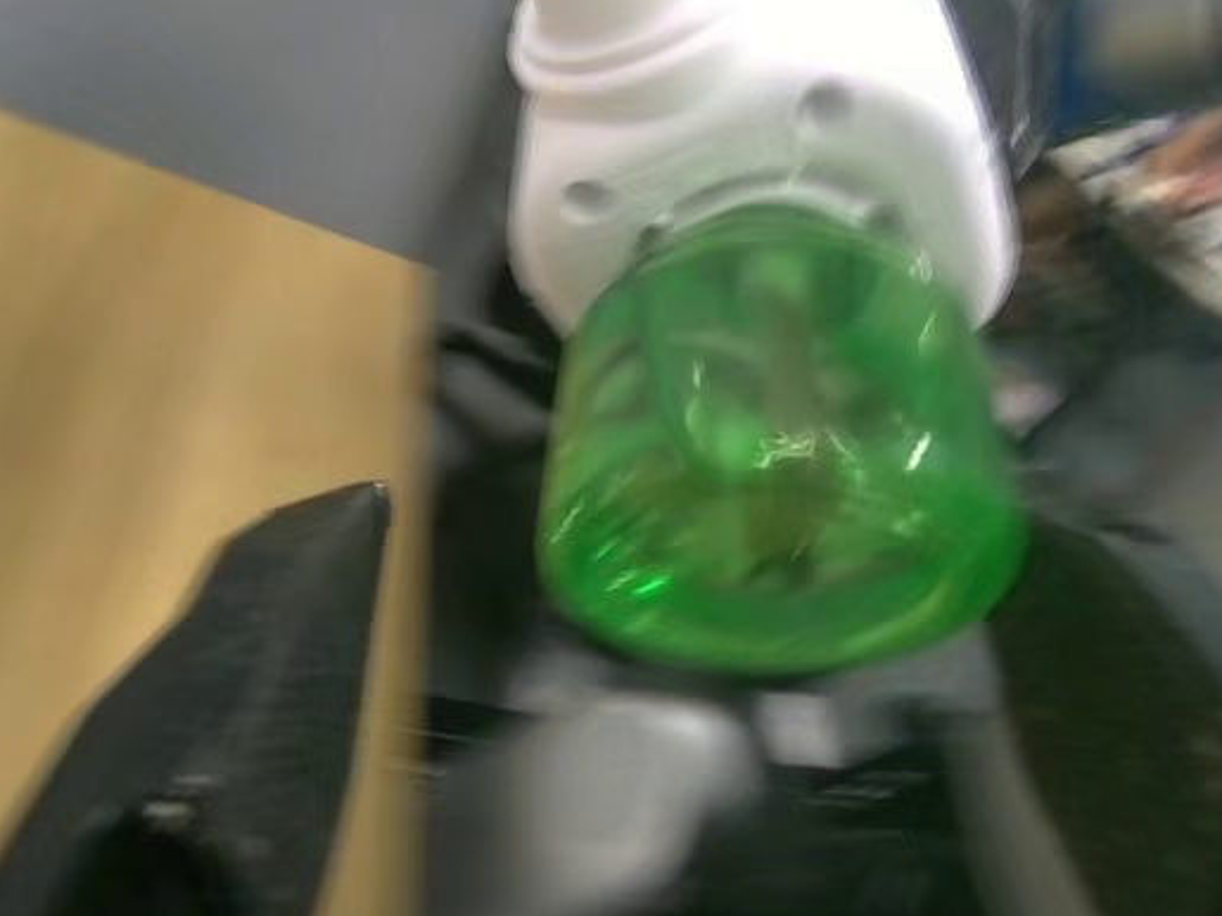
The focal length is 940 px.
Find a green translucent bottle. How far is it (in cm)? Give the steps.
Location: (779, 497)
Edges: (702, 223), (814, 670)
Size in pixels = sqrt((814 - 702)^2 + (670 - 223)^2) = 461 px
Real size: about 4.4 cm
Distance = focal length * real size / size in pixels = 940 * 4.4 / 461 = 9.0 cm
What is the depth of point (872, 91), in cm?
9.1
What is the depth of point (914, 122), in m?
0.092
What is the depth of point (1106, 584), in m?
0.075
